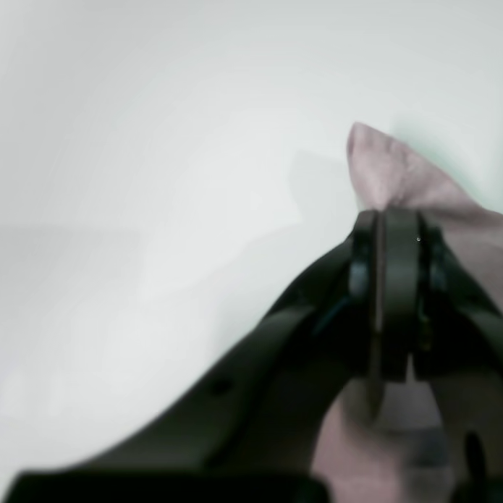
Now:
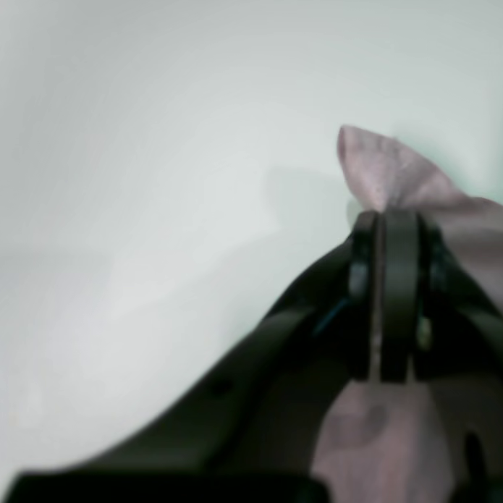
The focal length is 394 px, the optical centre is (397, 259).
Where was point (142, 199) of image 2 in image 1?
[127, 282]
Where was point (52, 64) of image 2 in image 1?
[30, 143]
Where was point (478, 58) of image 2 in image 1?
[487, 108]
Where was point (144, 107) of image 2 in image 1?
[127, 184]
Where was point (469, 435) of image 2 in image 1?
on the gripper
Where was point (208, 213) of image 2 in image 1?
[197, 294]
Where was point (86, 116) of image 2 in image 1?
[67, 197]
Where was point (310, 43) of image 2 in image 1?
[305, 104]
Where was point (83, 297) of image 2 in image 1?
[67, 390]
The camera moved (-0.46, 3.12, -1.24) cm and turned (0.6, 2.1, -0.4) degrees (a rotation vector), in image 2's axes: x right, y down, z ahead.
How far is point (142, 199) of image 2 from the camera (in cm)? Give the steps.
Match in image 1: (127, 282)
Lens distortion: small
With the camera's turn undone = (127, 282) rotated by (-0.6, -2.1, 0.4) degrees = (105, 285)
Parallax in y = 285 − 199 = 86 px
Pixels from centre = 285 − 259 = 26 px
Depth = (focal length × move down − pixels from centre × move ahead) / parallax = (394 × 3.12 − 26 × (-1.24)) / 86 = (1229.28 − (-32.24)) / 86 = 1261.52 / 86 = 14.7 cm
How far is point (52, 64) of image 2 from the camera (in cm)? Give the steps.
Match in image 1: (30, 143)
Lens distortion: too large to triangulate
Depth ≈ 14.0 cm
